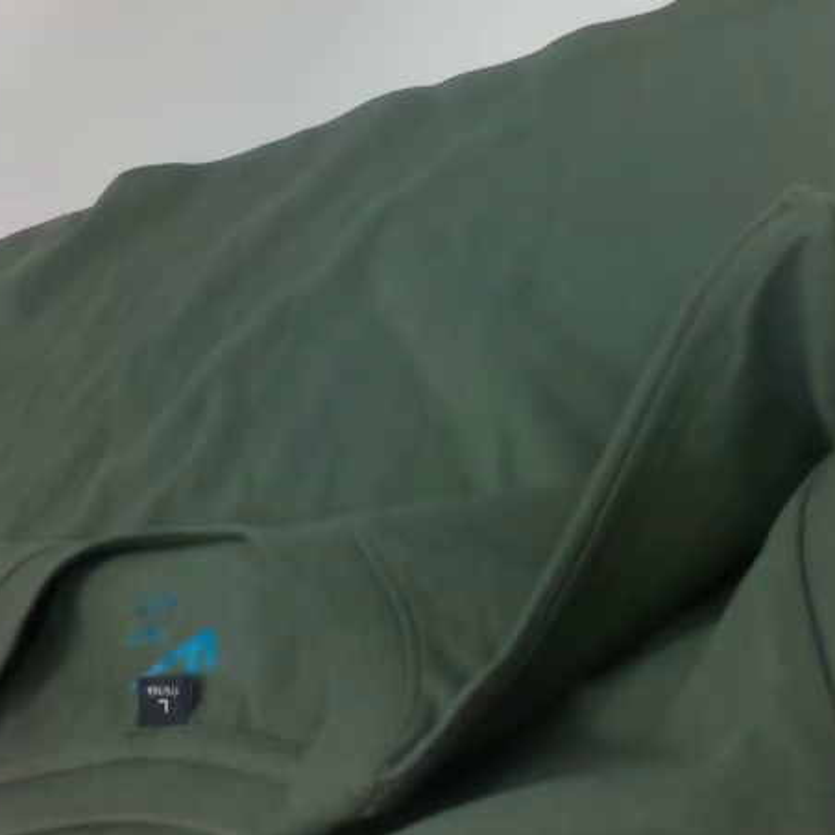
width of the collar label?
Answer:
0.014 meters wide.
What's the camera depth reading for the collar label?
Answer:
It's roughly 0.321 meters from the lens.
